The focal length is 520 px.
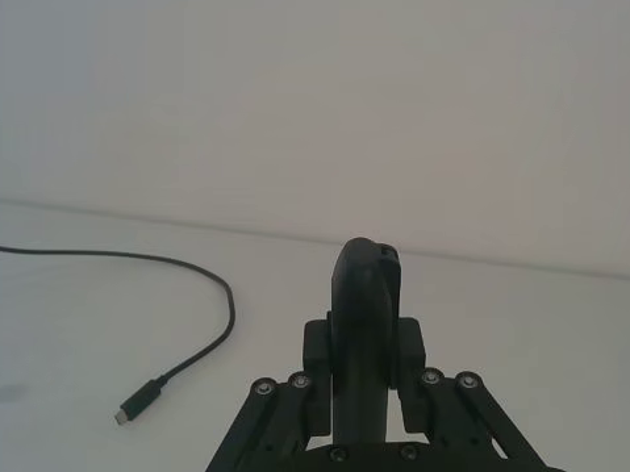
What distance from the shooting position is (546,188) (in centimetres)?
49.4

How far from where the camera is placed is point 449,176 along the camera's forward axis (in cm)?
51.8

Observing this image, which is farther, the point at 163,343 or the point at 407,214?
the point at 407,214

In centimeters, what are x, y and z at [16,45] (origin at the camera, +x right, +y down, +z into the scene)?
(-32.8, -21.0, 58.3)

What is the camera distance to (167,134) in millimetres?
584

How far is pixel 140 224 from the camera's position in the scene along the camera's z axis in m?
0.573

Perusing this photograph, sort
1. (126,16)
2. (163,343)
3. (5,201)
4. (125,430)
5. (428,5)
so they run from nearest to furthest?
(125,430) < (163,343) < (428,5) < (126,16) < (5,201)

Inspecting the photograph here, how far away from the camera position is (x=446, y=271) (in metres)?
0.458

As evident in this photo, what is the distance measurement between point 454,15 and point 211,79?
0.249 m

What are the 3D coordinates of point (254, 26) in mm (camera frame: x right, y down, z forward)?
(-58, -202, 502)

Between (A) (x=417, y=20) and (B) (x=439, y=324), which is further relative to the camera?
(A) (x=417, y=20)

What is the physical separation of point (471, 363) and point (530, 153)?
0.767ft

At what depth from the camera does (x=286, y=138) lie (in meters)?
0.547

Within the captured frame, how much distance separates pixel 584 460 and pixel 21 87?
2.159 feet

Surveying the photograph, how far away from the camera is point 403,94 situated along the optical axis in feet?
1.615

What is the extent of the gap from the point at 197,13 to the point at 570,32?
34.5cm

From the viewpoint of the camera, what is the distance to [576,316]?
1.312 feet

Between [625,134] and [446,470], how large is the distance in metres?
0.454

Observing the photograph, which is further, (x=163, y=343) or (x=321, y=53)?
(x=321, y=53)

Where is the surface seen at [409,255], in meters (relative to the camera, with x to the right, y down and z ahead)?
(0.093, 0.019, 0.504)

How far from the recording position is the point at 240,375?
0.342m

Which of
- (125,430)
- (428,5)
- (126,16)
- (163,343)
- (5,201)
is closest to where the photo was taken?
(125,430)

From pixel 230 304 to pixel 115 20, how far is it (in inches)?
13.20
